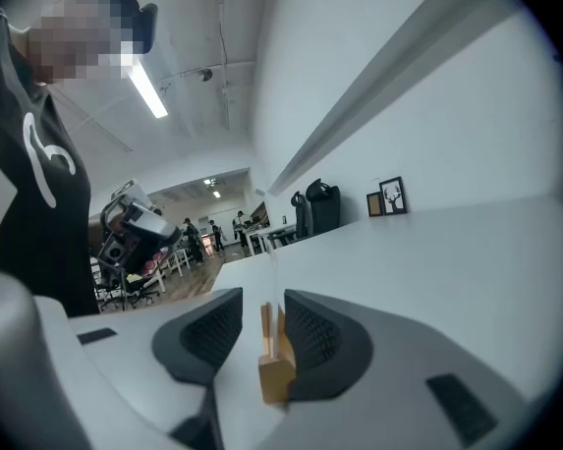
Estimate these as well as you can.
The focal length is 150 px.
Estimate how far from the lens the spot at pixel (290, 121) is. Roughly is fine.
Approx. 123 centimeters
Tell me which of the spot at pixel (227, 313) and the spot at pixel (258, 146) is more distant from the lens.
The spot at pixel (258, 146)
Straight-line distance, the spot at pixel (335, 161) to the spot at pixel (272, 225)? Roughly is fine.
Approx. 220 centimeters
